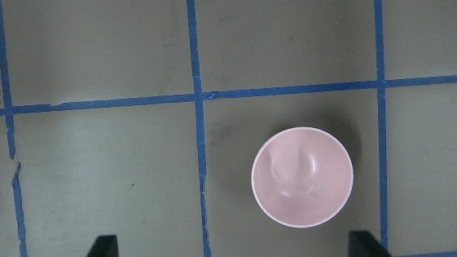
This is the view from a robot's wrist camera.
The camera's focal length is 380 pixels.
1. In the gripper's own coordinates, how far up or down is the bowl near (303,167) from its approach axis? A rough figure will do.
5 centimeters down
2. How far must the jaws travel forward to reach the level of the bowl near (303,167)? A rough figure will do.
~32 centimeters
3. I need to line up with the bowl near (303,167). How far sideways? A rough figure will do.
11 centimeters right
